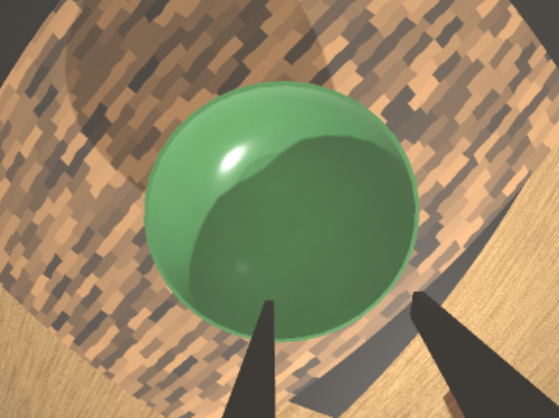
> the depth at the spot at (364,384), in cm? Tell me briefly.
Along the camera's viewing axis, the spot at (364,384) is 36.7 cm out.
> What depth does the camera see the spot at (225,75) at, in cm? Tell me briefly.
Measured from the camera, the spot at (225,75) is 27.5 cm away.
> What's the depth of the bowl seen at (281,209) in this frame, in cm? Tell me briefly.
In this image, the depth of the bowl seen at (281,209) is roughly 30.3 cm.
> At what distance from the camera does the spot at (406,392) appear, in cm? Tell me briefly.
Looking through the camera, the spot at (406,392) is about 147.1 cm away.
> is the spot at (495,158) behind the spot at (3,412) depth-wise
no
